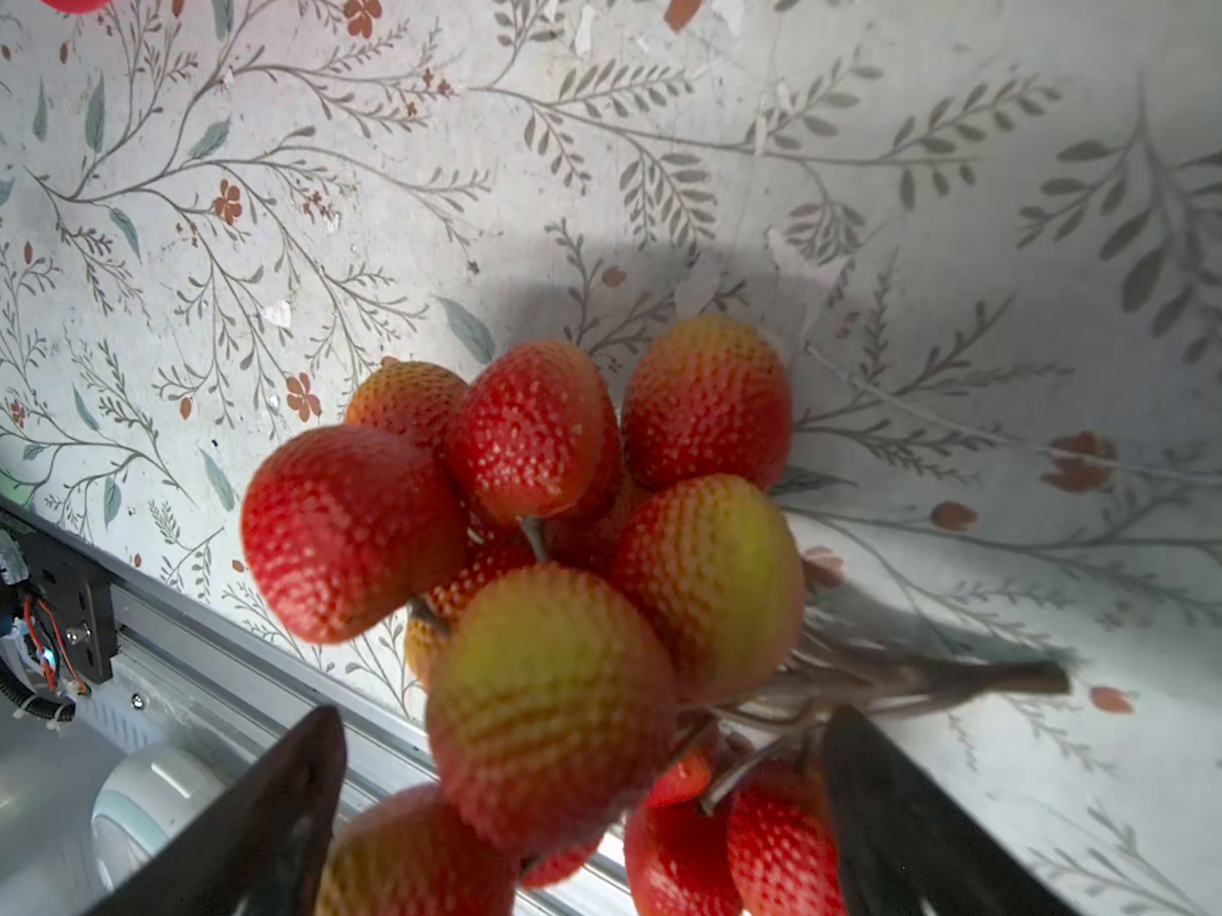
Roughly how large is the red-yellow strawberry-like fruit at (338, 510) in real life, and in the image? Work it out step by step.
True size ≈ 3.3 cm
Endpoints: (295, 438), (397, 607)
Size in the image = sqrt((397 - 295)^2 + (607 - 438)^2) = 197 px
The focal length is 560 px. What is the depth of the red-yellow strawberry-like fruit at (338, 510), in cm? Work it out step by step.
Depth = focal length * true size / size in the image = 560 * 3.3 / 197 = 9.4 cm
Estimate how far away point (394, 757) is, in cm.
23.0
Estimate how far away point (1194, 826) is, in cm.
11.6
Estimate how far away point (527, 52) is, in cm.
14.8
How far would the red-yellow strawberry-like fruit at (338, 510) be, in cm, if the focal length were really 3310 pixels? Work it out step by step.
Depth = focal length * true size / size in the image = 3310 * 3.3 / 197 = 55.4 cm
